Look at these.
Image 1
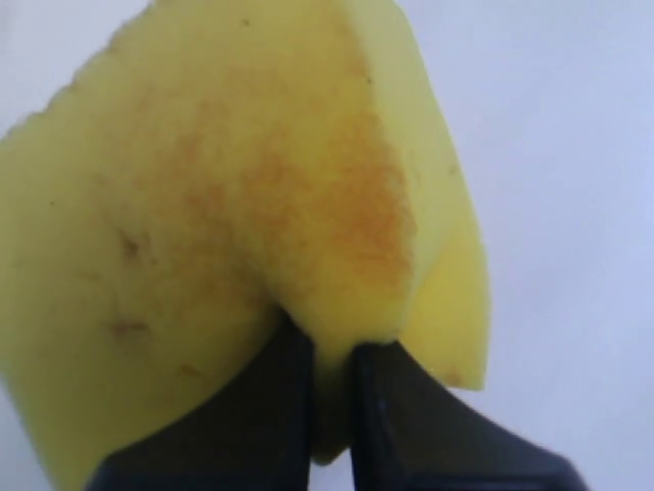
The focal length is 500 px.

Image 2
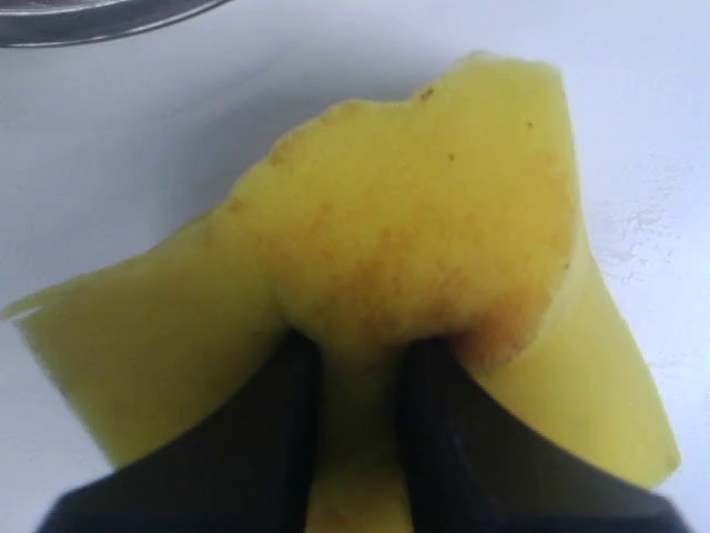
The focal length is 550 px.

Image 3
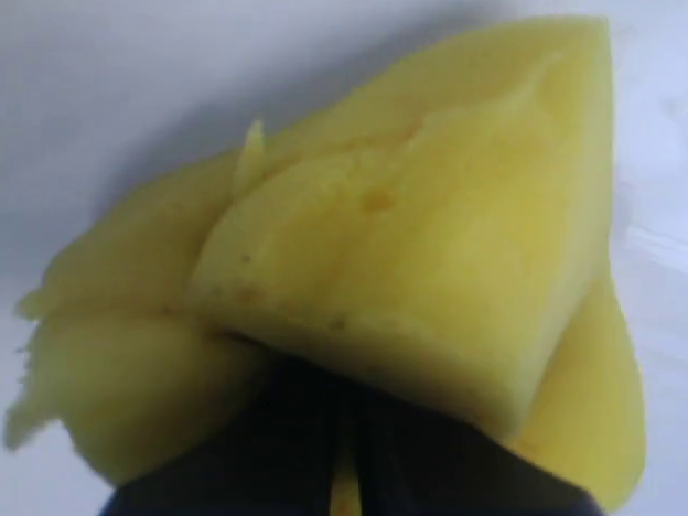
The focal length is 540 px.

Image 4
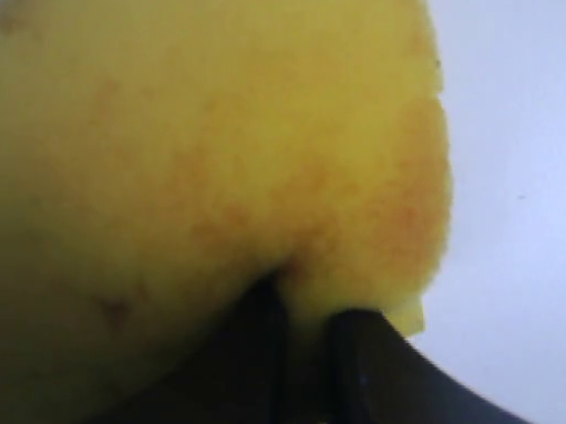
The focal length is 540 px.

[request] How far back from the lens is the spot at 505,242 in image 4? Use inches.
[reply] 5.3
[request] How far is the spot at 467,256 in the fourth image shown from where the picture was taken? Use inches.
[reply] 5.4
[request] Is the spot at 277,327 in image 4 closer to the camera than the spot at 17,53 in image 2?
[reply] yes
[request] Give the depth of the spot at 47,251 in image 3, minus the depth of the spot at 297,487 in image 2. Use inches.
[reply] 1.9
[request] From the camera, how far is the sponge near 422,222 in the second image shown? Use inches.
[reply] 4.6
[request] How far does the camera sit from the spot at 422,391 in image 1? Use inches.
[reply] 3.1
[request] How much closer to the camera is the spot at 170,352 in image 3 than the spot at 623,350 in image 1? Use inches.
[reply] 3.0
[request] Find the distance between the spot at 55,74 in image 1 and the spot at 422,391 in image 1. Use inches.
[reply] 8.7
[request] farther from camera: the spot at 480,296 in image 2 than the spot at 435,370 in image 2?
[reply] yes
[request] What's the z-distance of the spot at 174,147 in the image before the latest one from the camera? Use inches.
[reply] 4.6
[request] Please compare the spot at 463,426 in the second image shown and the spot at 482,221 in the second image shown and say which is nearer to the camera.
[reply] spot at 463,426 in the second image shown
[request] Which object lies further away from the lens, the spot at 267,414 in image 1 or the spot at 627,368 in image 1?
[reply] spot at 627,368 in image 1
